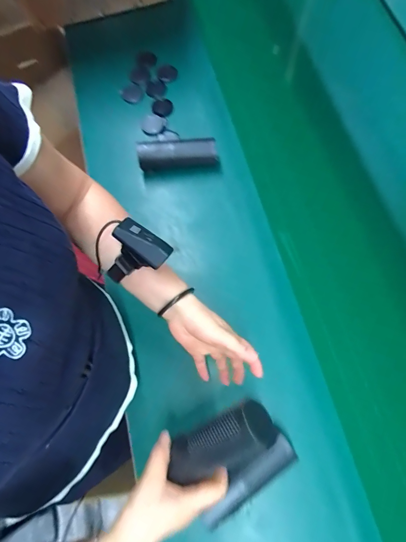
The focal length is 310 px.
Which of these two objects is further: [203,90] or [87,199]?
[203,90]

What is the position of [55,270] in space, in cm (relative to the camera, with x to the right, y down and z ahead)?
(-11.9, 0.0, 25.0)

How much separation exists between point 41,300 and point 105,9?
0.966 metres

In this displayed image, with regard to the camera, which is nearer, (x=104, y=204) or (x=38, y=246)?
(x=38, y=246)

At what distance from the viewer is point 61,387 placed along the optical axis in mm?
282

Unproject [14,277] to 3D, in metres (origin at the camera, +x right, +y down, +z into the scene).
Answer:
(-0.134, 0.005, 0.221)

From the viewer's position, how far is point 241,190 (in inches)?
25.55

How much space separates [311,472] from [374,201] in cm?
53.2

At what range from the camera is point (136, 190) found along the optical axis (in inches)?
27.22

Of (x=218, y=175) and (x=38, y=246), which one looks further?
(x=218, y=175)

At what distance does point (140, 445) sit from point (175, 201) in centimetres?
46.5

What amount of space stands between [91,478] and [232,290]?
417 mm

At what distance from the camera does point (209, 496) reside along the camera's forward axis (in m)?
0.350

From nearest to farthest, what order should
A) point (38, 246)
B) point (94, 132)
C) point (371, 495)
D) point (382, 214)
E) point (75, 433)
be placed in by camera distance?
point (38, 246) → point (75, 433) → point (371, 495) → point (382, 214) → point (94, 132)

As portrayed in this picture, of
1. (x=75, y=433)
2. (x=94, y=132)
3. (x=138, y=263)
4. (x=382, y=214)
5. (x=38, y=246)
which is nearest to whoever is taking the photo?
(x=38, y=246)

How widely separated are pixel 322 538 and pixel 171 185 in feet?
2.222

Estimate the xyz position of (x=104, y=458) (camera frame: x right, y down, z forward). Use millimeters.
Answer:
(-179, 338, 561)

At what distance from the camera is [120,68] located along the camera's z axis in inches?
31.41

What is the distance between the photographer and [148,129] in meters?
0.730

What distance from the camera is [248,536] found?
1.567 feet

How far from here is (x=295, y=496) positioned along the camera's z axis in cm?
49.3

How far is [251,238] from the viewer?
2.043 ft

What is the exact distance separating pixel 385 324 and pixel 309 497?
0.330 m
